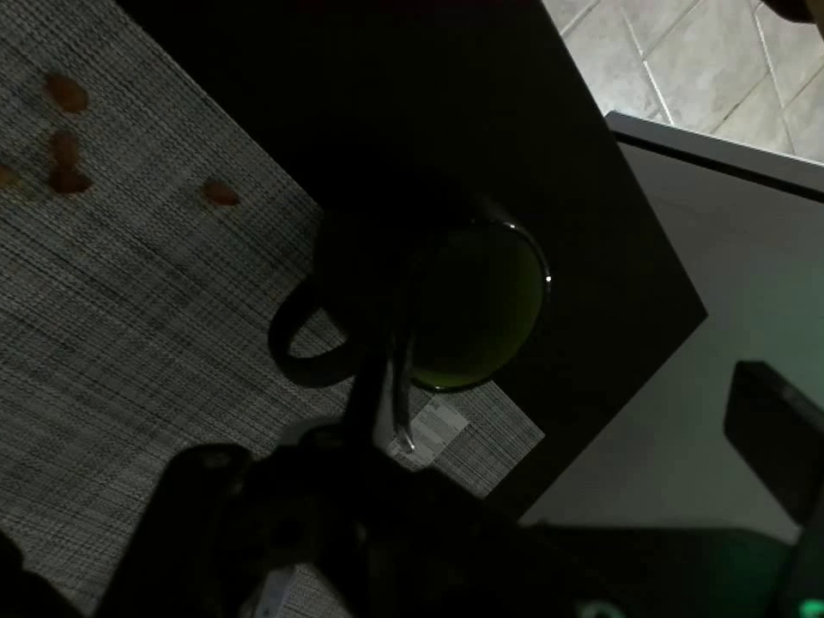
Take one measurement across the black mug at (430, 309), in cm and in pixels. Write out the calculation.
True size ≈ 11.5 cm
Opposite edges: (314, 252), (517, 352)
Size in pixels = √((517 - 314)² + (352 - 252)²) = 226 px
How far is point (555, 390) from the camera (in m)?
0.50
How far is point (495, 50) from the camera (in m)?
0.36
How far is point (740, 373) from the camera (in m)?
0.16
